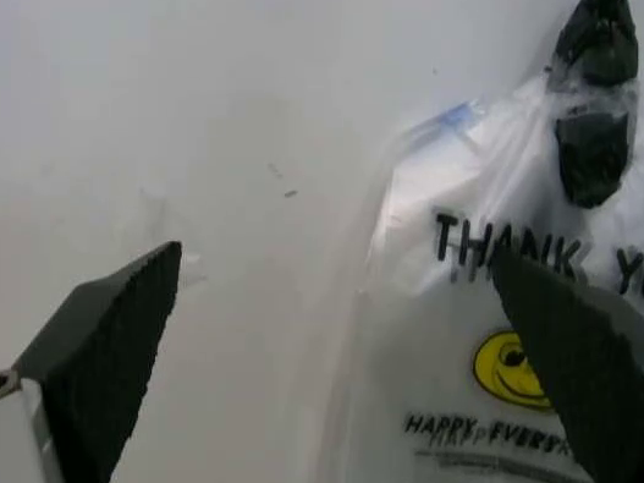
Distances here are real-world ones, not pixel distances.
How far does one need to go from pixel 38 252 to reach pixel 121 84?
0.141 metres

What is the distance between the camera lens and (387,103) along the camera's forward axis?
14.04 inches

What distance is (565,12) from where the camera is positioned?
0.357 m

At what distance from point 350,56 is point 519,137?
150 mm

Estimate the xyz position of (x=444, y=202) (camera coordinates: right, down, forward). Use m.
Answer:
(0.102, -0.024, 0.337)

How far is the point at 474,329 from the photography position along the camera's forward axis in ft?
1.180

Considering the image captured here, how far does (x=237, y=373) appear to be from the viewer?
0.389m

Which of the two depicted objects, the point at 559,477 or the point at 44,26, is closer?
the point at 44,26

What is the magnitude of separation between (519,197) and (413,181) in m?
0.087

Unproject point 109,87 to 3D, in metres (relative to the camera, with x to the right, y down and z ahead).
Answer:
(-0.182, -0.099, 0.330)

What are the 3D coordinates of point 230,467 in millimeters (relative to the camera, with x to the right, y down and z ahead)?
(-97, 179, 407)

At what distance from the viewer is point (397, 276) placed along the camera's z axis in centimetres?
33.7

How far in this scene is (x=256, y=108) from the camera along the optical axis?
34.6cm

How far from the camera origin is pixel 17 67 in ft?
1.049

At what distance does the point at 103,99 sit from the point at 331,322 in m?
0.255

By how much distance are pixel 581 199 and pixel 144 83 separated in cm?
37.6

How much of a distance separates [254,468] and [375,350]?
0.175m

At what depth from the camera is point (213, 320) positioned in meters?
0.377

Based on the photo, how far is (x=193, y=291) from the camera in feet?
1.211
